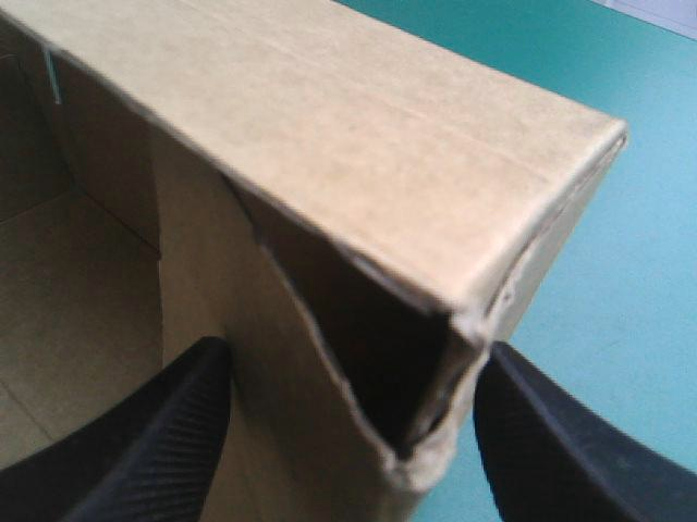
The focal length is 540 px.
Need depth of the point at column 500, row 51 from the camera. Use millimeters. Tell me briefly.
It's 447 millimeters away.

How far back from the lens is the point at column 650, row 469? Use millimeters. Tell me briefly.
Its depth is about 73 millimeters.

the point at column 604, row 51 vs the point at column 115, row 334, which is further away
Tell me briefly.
Farther: the point at column 604, row 51

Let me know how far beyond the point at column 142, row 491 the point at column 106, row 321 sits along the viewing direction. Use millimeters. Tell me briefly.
Just about 187 millimeters.

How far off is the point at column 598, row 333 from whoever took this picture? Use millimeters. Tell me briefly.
About 286 millimeters.

